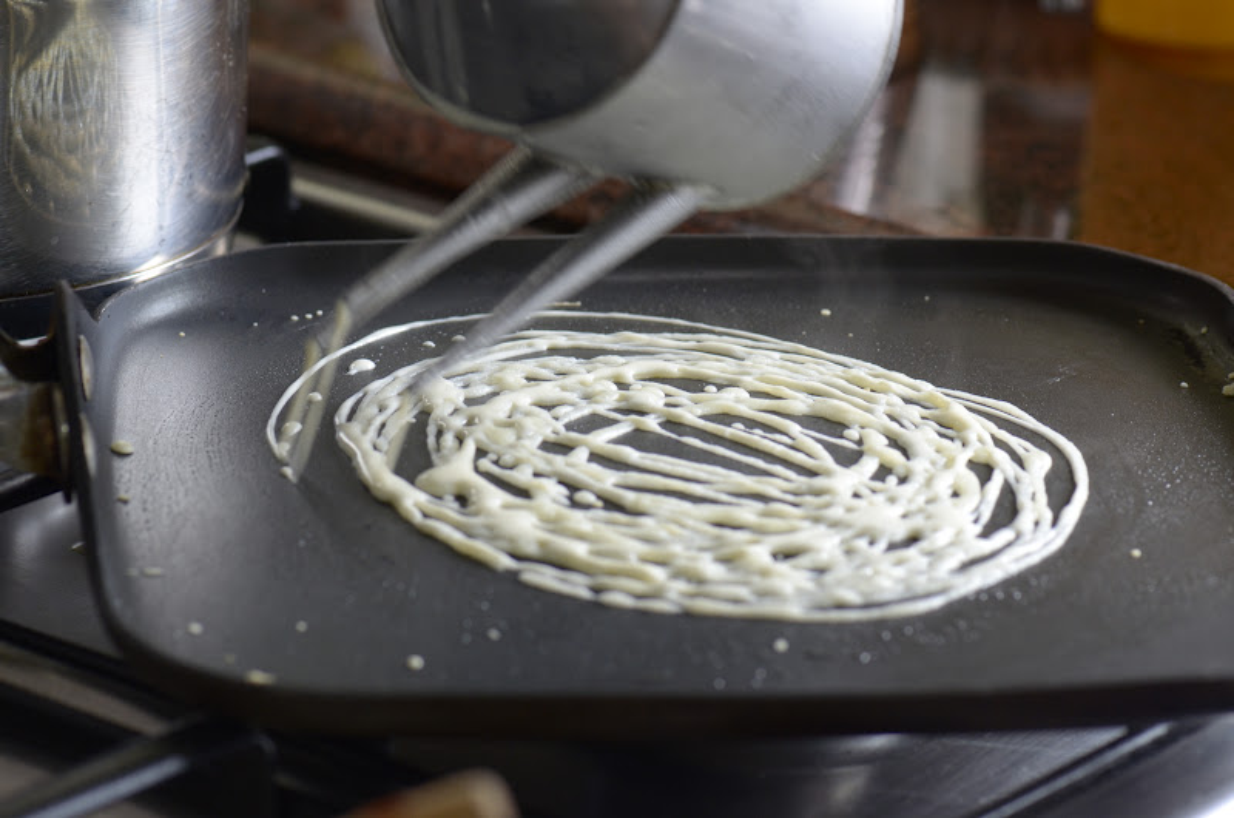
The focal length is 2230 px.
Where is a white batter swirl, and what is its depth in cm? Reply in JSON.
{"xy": [711, 473], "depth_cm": 53.9}
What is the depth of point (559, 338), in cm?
60.0
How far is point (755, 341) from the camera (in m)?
0.604
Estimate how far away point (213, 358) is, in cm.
57.7
